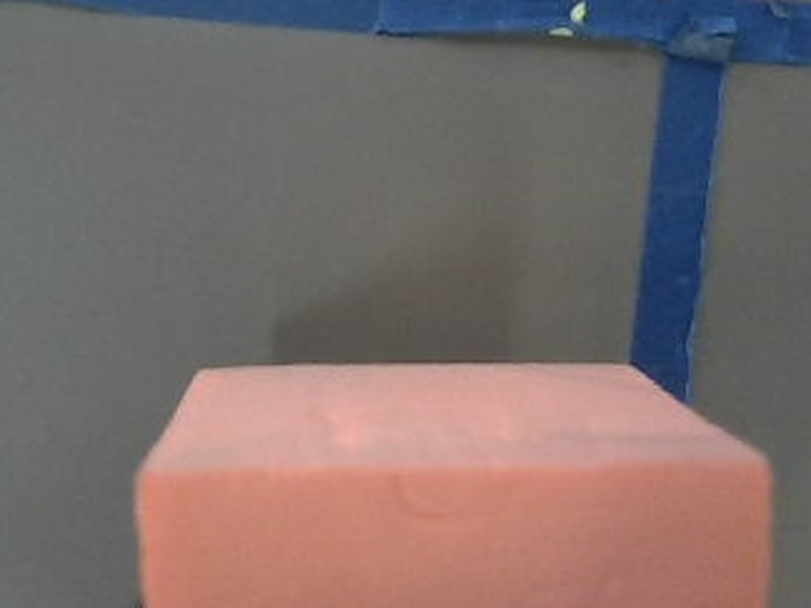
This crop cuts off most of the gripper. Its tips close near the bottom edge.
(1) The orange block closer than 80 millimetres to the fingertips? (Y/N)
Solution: Y.
